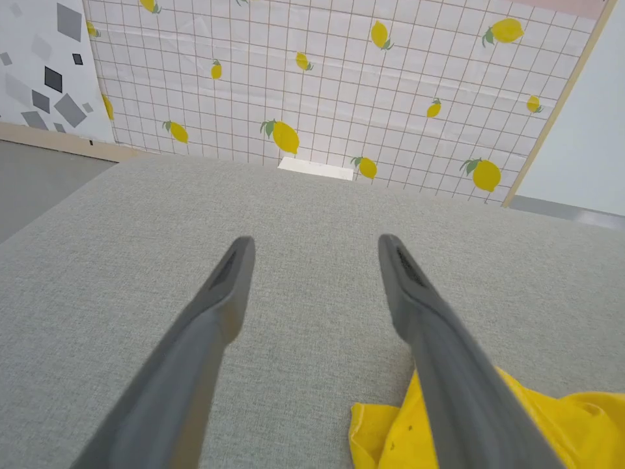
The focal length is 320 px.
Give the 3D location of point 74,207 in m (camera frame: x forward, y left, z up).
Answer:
(0.335, 0.260, 0.030)

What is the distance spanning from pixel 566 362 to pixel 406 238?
16.4 centimetres

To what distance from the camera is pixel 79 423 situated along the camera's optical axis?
177 millimetres

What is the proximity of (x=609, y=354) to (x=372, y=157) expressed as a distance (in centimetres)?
74.1

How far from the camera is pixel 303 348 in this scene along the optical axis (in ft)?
0.742

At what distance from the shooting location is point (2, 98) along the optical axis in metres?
0.943

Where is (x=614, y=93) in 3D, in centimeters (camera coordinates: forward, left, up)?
(87.2, -86.9, 40.4)

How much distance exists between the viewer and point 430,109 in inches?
31.97

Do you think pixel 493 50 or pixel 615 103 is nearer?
pixel 493 50

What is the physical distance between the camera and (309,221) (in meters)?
0.343

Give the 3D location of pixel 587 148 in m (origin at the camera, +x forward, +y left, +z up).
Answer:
(0.978, -0.868, 0.272)

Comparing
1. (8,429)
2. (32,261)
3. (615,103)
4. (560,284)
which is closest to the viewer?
(8,429)

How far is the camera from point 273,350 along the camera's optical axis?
222 millimetres

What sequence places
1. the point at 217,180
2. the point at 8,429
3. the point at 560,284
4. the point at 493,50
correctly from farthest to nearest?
1. the point at 493,50
2. the point at 217,180
3. the point at 560,284
4. the point at 8,429

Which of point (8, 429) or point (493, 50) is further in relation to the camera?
point (493, 50)

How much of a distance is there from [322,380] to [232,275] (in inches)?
5.98

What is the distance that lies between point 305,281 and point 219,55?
2.515 ft

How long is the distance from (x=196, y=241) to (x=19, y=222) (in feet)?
2.748

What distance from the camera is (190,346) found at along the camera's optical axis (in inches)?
2.66

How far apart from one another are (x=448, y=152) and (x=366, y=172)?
0.232 meters

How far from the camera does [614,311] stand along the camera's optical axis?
0.289 meters

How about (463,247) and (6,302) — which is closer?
(6,302)

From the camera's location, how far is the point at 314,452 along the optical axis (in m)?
0.181
